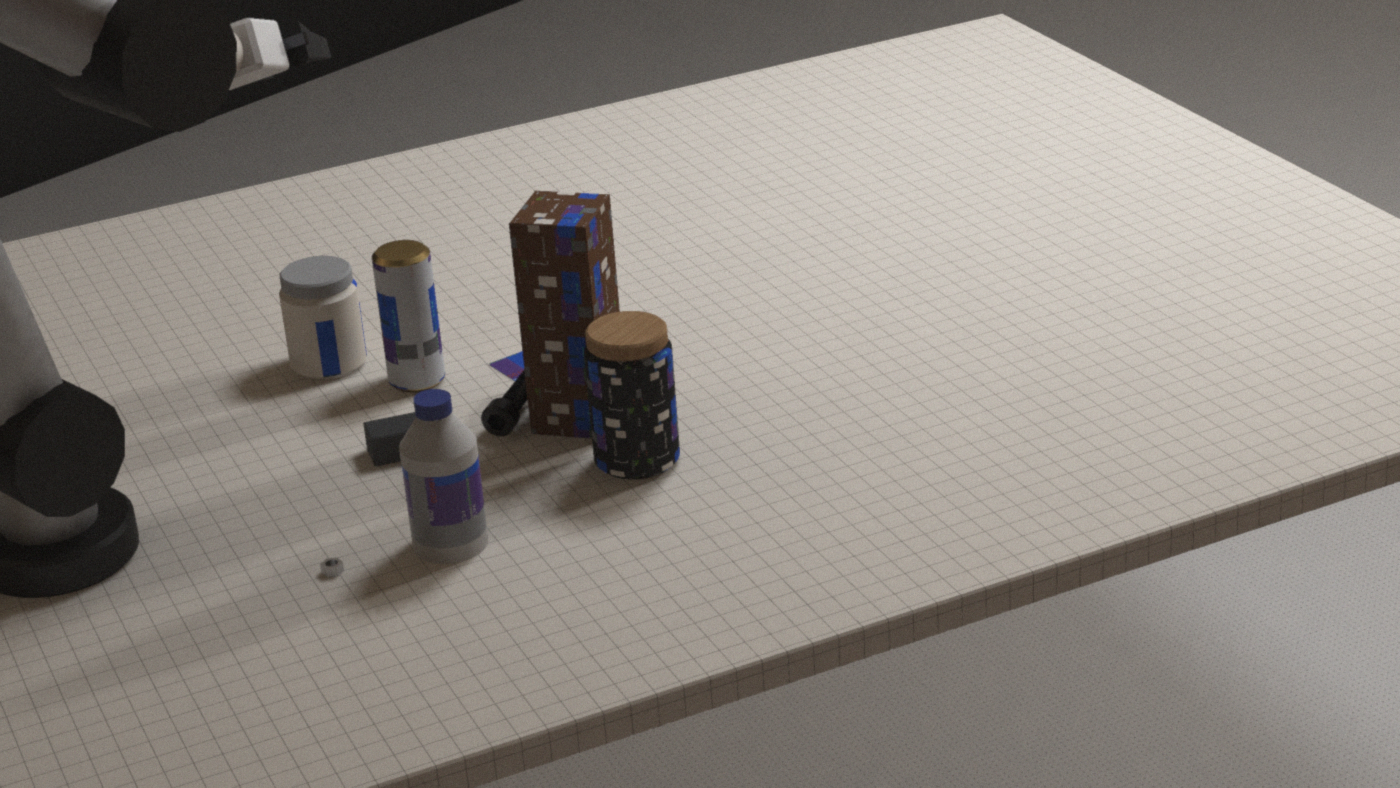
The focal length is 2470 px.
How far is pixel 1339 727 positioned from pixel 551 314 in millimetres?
1463

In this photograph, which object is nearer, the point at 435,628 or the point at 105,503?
the point at 435,628

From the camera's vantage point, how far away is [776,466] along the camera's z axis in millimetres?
2109

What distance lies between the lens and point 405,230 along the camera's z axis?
260.0 cm

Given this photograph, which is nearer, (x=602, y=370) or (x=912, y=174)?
(x=602, y=370)

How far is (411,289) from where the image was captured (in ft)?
7.28

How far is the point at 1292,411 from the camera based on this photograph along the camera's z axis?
2.14 m

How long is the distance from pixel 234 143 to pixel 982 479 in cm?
336.4

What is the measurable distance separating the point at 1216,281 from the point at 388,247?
2.598 feet

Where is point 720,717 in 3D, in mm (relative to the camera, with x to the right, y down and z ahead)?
(27, 424, 3232)

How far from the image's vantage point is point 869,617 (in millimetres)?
1893

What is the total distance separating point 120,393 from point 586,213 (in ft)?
1.69

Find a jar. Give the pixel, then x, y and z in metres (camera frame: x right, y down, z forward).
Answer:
[322, 317], at (-0.347, -0.070, 2.269)

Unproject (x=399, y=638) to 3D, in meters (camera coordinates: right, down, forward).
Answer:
(-0.233, 0.189, 1.908)

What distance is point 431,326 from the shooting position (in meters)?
2.25

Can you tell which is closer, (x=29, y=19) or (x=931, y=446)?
(x=29, y=19)

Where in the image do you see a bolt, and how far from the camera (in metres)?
(505, 409), 2.171 metres

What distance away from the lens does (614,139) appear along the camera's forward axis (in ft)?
9.15

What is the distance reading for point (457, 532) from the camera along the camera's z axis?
78.32 inches
